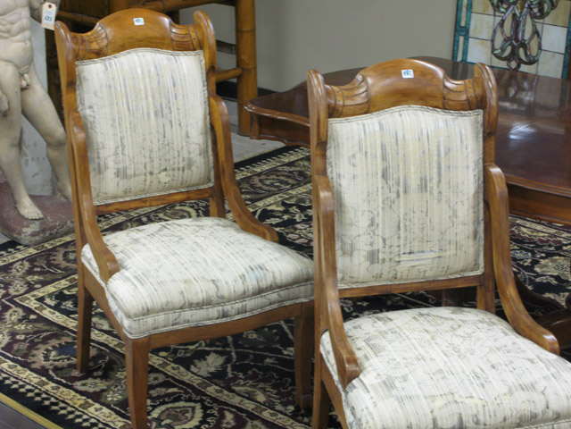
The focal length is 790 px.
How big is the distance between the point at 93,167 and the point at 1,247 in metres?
1.47

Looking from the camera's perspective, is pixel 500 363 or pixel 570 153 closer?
pixel 500 363

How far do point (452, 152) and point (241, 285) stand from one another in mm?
650

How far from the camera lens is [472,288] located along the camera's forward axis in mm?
2875

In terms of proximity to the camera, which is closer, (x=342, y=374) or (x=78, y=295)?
(x=342, y=374)

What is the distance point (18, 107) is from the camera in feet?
11.4

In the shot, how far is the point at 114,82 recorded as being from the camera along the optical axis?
227 centimetres

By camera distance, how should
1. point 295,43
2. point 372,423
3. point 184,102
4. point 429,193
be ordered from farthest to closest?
point 295,43 > point 184,102 > point 429,193 > point 372,423

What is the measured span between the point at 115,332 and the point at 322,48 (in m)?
3.06

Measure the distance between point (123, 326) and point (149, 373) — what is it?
596 millimetres

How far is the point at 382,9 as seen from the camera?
4.90 metres

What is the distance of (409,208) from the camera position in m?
1.92

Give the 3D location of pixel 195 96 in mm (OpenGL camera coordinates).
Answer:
(-274, 358, -2404)

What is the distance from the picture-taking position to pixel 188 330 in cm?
208

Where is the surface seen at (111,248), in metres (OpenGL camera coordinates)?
(-0.49, -0.10, -2.22)

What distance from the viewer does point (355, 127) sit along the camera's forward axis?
1.87m

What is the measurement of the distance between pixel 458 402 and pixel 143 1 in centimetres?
344

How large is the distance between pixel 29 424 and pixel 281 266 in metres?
0.89

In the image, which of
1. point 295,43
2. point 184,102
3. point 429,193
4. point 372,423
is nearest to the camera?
point 372,423

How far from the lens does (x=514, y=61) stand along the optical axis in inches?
176

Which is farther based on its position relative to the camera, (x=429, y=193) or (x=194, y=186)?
(x=194, y=186)

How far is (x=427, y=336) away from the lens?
182 cm

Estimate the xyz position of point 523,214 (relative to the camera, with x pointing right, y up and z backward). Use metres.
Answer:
(0.62, 0.00, -2.06)
